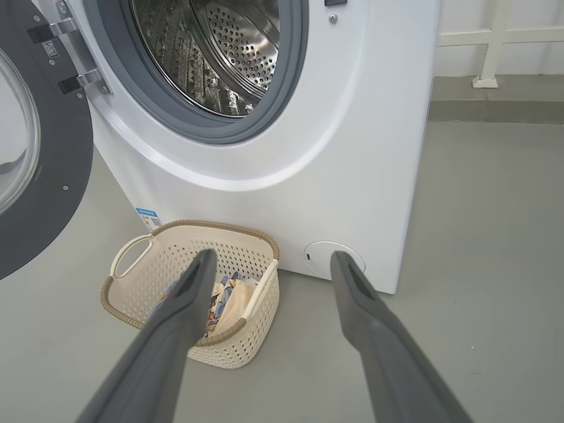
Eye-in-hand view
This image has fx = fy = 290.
1. 20 cm — is point (318, 153) closer than that to the camera? Yes or no?
No
2. Give me the range from the camera to point (519, 17). [centimetres] Leave out the unit.
83.2
3. In this picture, how far from the camera is point (418, 289)? [centimetres] Leave out the unit.
52.5
4. Report the depth value at point (517, 171). [centimetres] Leave out the unit.
73.9
5. What's the depth to point (507, 81)? [centimetres] Leave out the unit.
95.4
6. Depth of point (335, 205) from the viewer? [centimetres] Leave out the unit.
41.9
7. Along the viewing direction, how far away is point (278, 363)? [centimetres] Leave out the unit.
46.0
8. dist point (335, 205) to point (418, 289)? [centimetres] Leave out the unit.
24.1
